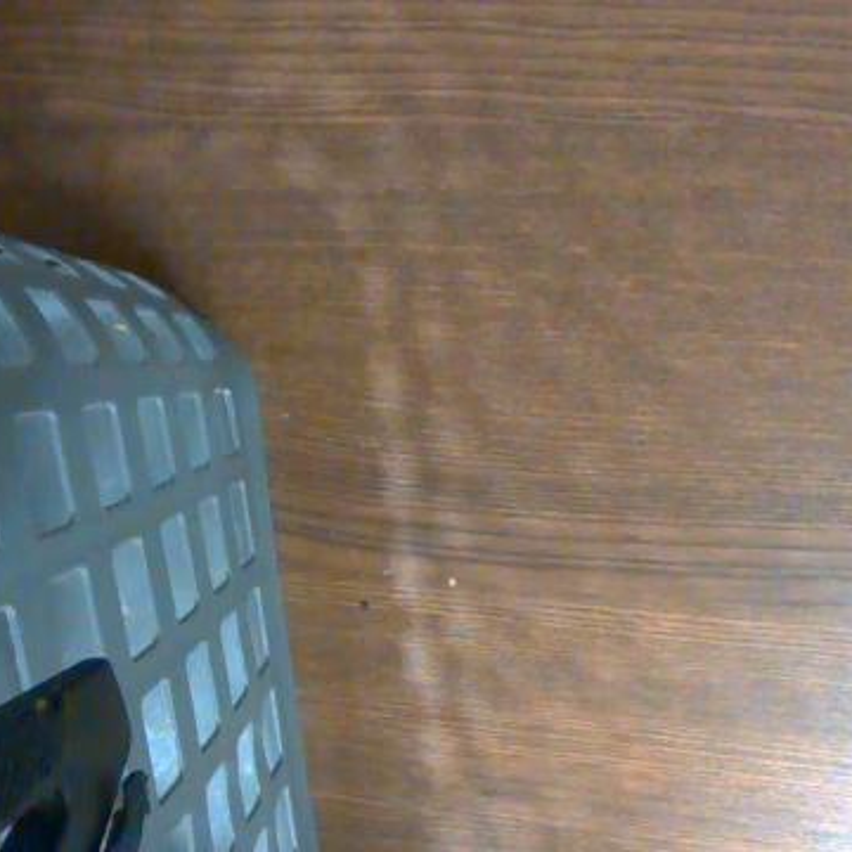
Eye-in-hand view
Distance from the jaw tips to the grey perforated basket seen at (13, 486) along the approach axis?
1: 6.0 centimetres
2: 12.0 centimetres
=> 1: 6.0 centimetres
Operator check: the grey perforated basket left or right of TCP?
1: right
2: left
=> 2: left
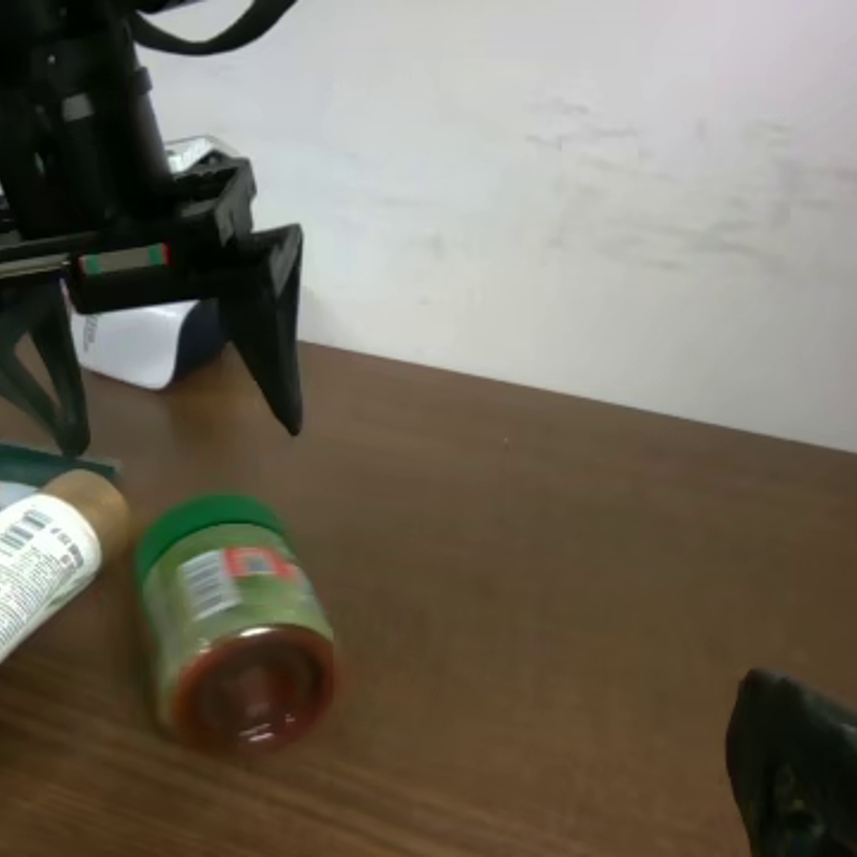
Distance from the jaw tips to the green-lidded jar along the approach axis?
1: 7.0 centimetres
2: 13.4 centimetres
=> 2: 13.4 centimetres
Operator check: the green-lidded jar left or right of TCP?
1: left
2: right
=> 1: left
